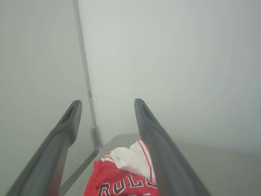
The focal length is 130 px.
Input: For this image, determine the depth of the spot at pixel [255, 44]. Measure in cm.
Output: ~47.4cm
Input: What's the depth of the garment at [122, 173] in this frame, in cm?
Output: ~32.8cm
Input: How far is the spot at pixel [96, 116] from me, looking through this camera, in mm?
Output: ~837mm
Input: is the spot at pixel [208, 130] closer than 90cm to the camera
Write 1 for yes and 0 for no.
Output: 1
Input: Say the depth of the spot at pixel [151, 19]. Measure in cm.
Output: ~55.5cm
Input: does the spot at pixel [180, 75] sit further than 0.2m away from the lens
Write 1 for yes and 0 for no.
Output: 1
